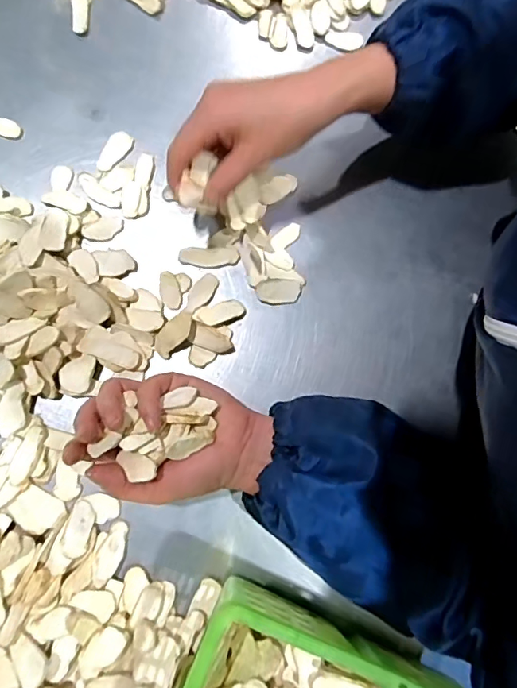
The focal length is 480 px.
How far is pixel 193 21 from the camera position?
17.06 inches

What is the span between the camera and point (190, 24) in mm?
434

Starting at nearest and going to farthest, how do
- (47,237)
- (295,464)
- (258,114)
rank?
(258,114), (295,464), (47,237)

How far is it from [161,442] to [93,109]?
0.302 m

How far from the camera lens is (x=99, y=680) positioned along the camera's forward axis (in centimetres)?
35.5

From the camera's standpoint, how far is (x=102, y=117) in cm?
41.1

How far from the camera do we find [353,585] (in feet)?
1.115

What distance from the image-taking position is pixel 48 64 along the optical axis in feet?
1.372

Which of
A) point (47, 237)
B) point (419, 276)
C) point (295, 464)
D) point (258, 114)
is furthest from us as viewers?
point (419, 276)

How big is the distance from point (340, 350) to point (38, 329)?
24.2cm

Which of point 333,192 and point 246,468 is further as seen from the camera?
point 333,192

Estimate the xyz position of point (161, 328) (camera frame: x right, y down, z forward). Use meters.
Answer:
(-0.079, -0.015, 0.391)

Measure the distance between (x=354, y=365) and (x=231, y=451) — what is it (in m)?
0.127

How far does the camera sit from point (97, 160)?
0.404m

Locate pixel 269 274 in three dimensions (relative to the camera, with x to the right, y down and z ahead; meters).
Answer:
(0.009, -0.061, 0.403)

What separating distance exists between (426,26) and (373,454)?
286mm

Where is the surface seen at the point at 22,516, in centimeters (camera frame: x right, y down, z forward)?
(-17.7, 12.6, 37.2)

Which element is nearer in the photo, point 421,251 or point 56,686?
point 56,686

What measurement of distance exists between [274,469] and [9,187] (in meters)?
0.324

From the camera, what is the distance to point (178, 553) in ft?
1.263

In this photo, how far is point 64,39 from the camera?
1.386 feet

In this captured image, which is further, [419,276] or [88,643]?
[419,276]

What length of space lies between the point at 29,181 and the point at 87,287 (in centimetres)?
12.2
